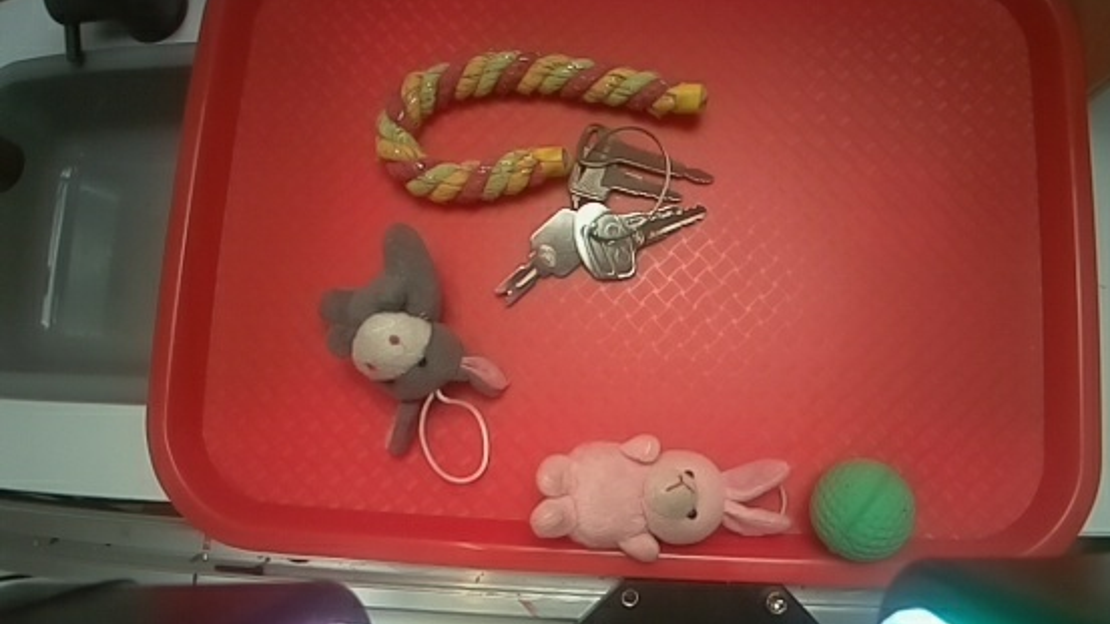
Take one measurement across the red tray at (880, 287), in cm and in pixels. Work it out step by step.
Physical size ≈ 41.6 cm
Edge pixels: (172, 220), (1092, 262)
Size in the image = √((1092 − 172)² + (262 − 220)²) = 921 px
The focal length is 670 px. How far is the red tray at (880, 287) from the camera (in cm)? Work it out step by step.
Distance = focal length × physical size ÷ size in the image = 670 × 41.6 ÷ 921 = 30.3 cm
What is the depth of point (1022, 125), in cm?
30.4
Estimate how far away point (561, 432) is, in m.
0.289
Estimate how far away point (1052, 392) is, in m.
0.290
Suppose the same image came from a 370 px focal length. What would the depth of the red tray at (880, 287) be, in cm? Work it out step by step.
Distance = focal length × physical size ÷ size in the image = 370 × 41.6 ÷ 921 = 16.7 cm
